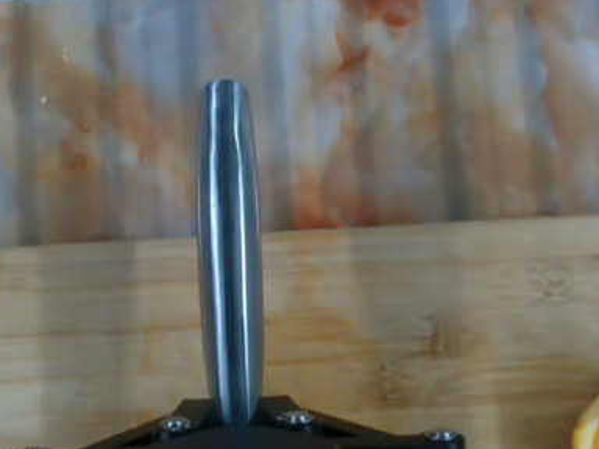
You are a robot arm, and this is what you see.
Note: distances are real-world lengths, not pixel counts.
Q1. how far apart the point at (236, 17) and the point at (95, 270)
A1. Estimated: 0.138 m.

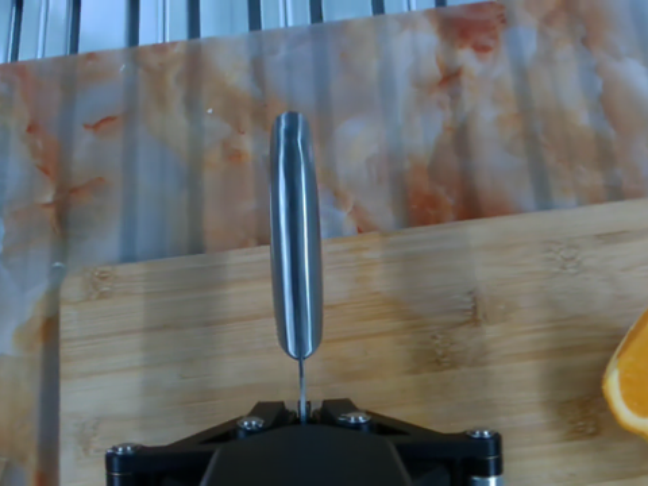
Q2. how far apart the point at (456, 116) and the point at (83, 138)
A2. Estimated: 0.230 m.

